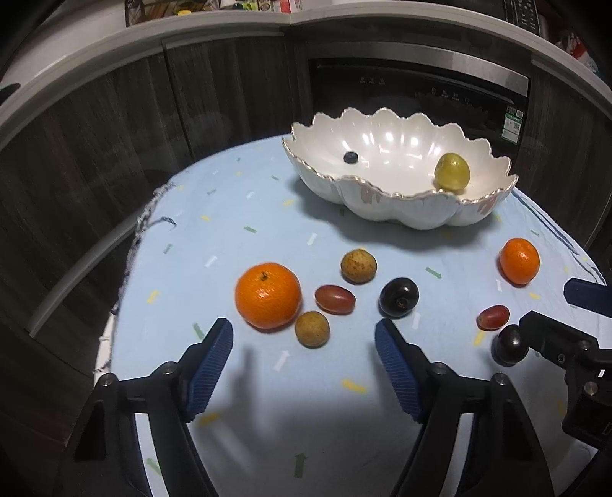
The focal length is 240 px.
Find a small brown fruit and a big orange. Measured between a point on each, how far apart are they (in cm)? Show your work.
Small brown fruit: at (312, 329), depth ≈ 13.9 cm
Big orange: at (268, 295), depth ≈ 14.2 cm
Gap across the image ≈ 3.4 cm
Depth gap = 14.2 − 13.9 = 0.3 cm
Total distance = √(gap across the image² + depth gap²) = √(3.4² + 0.3²) = 3.4 cm
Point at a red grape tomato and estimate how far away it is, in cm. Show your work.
Position in the image: (335, 299)
Edges: (314, 295), (355, 305)
Size in the image = √((355 − 314)² + (305 − 295)²) = 42 px
Actual size ≈ 2.9 cm
Depth = focal length × actual size / size in the image = 240 × 2.9 / 42 = 16.6 cm
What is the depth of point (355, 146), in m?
0.328
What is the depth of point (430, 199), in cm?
14.4
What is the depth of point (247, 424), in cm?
11.3
